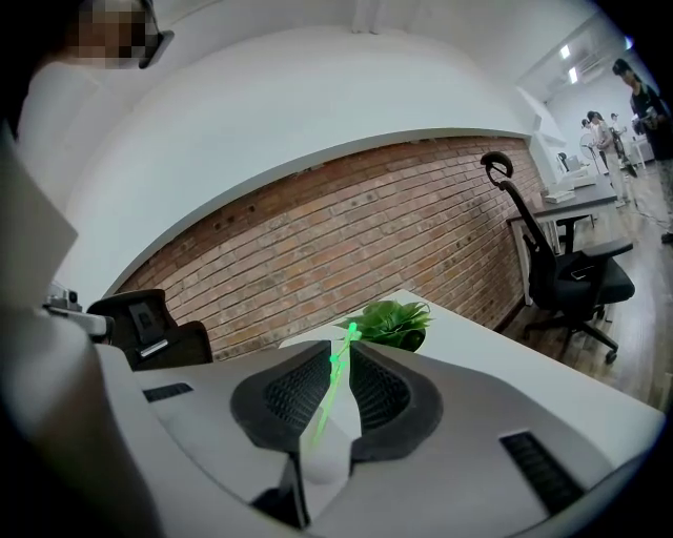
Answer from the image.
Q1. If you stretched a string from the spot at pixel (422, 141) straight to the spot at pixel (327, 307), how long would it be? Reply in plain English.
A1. Looks like 110.7 centimeters.

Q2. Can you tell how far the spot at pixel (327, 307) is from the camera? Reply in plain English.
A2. Approximately 71.6 centimeters.

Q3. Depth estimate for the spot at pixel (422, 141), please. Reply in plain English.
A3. Depth: 75.8 centimeters.

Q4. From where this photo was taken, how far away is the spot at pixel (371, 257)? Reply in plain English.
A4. Roughly 73.5 centimeters from the viewpoint.

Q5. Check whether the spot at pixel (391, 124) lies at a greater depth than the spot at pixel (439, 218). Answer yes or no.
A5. no

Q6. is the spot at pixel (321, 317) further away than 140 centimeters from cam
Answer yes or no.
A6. no

